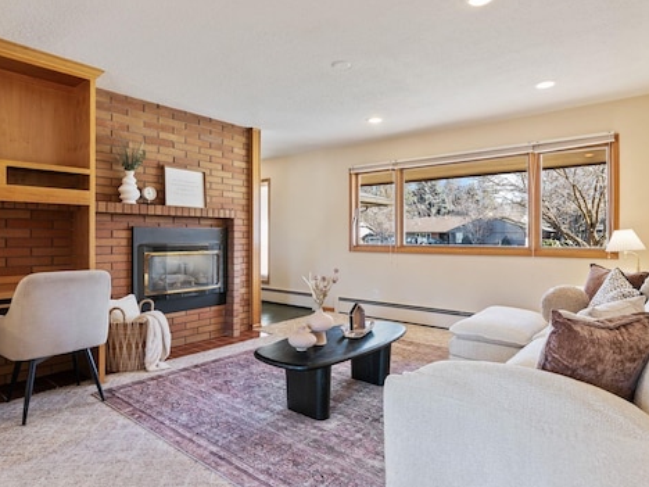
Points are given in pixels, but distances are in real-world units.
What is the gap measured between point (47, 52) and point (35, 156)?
814 mm

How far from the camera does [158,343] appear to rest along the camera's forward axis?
342 centimetres

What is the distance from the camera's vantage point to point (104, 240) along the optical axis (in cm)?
358

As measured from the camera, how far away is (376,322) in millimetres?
3333

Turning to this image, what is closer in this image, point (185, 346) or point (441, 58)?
point (441, 58)

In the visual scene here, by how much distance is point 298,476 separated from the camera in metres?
1.94

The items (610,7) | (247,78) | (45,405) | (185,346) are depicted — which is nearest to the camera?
(610,7)

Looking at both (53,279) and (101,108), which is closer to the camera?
(53,279)

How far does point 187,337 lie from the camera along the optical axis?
4.24 meters

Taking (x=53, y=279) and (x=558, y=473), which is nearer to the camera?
(x=558, y=473)

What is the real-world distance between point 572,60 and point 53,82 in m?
3.92

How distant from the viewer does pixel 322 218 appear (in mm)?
6055

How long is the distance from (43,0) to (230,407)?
8.49 feet

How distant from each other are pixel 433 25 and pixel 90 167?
2631 mm

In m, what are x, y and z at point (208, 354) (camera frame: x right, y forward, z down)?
(-1.09, 3.83, 1.04)

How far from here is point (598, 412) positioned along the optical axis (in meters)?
1.01

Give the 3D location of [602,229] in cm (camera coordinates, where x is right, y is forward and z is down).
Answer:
(270, 398, -14)

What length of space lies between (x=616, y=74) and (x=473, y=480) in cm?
342

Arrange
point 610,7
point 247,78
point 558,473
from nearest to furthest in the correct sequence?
point 558,473 < point 610,7 < point 247,78

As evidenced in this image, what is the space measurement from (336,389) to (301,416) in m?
0.49

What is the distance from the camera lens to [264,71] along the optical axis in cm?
309

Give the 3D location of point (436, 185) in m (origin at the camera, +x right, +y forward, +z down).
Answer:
(1.38, 5.05, -0.72)

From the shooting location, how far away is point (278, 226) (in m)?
6.65
